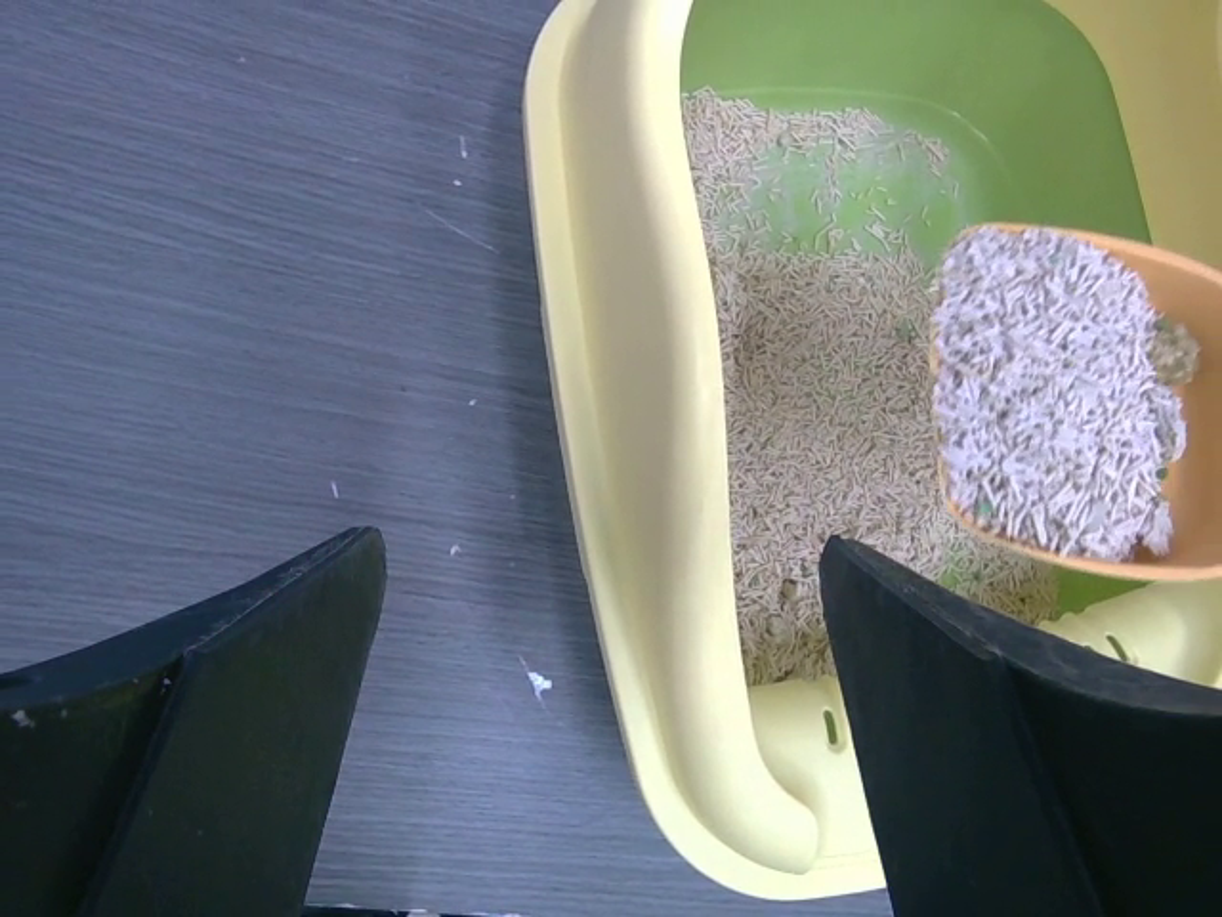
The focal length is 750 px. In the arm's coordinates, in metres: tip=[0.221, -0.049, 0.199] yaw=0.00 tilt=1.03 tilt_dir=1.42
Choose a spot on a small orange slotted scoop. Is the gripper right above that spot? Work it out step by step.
Small orange slotted scoop: pixel (1186, 287)
Spot straight below the gripper: (505, 551)
Offset right in the picture ≈ 0.181 m
Offset up in the picture ≈ 0.078 m
Picture right, in the arm's axes = (cos(yaw), sin(yaw)) = (cos(0.00), sin(0.00)) = (1.000, 0.000)
Picture up, in the arm's axes = (-sin(yaw), cos(yaw)) = (0.000, 1.000)
Move = offset right × picture right + offset up × picture up = 0.181 × (1.000, 0.000) + 0.078 × (0.000, 1.000) = (0.181, 0.078) m
Goal = tip + move = (0.221, -0.049) + (0.181, 0.078) = (0.402, 0.029) m
Length of the move = √(0.181² + 0.078²) = 0.197 m
Lined up (within 0.02 m)? 0.197 ≥ 0.02, so no
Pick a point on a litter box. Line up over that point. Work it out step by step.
Litter box: pixel (1075, 109)
Spot straight below the gripper: (505, 551)
Offset right in the picture ≈ 0.225 m
Offset up in the picture ≈ 0.187 m
Picture right, in the arm's axes = (cos(yaw), sin(yaw)) = (cos(0.00), sin(0.00)) = (1.000, 0.000)
Picture up, in the arm's axes = (-sin(yaw), cos(yaw)) = (0.000, 1.000)
Move = offset right × picture right + offset up × picture up = 0.225 × (1.000, 0.000) + 0.187 × (0.000, 1.000) = (0.225, 0.187) m
Goal = tip + move = (0.221, -0.049) + (0.225, 0.187) = (0.446, 0.138) m
Length of the move = √(0.225² + 0.187²) = 0.293 m
Lined up to begin with (within 0.02 m)? 0.293 ≥ 0.02, so no
